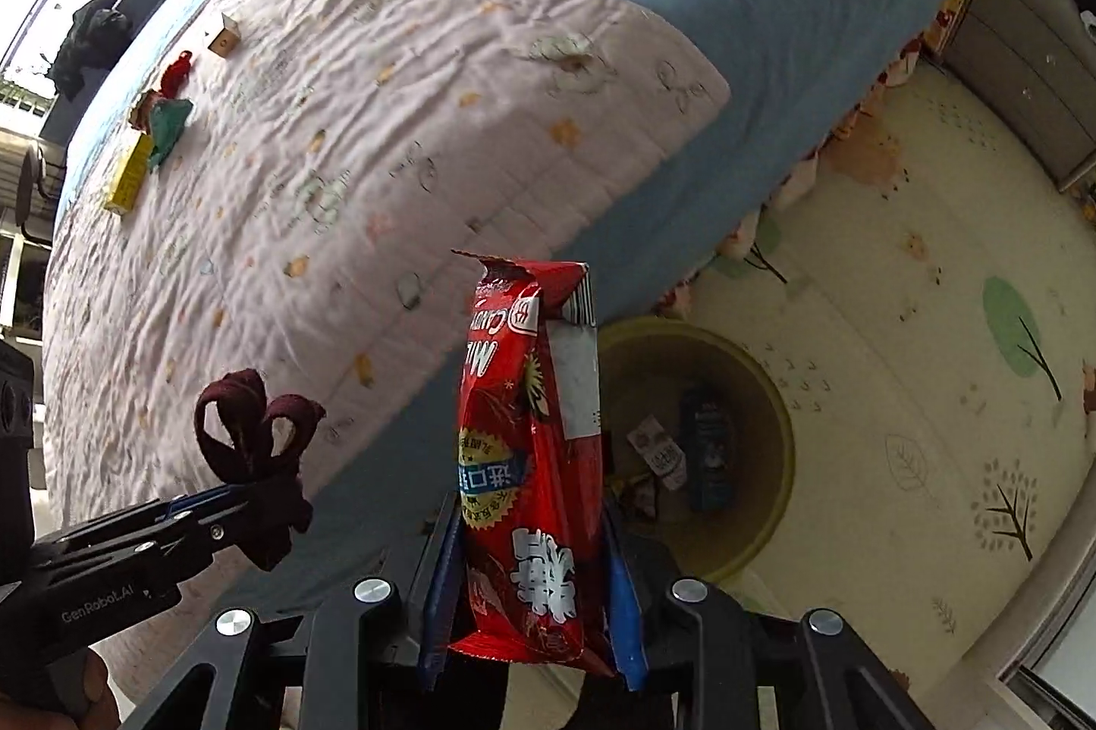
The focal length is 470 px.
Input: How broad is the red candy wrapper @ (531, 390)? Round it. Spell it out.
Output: Three centimetres
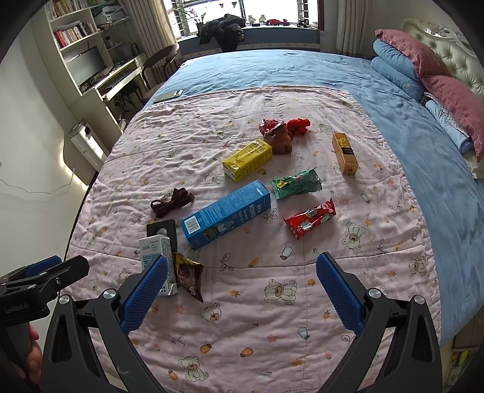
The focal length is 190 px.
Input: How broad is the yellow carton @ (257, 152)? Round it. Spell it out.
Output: Six centimetres
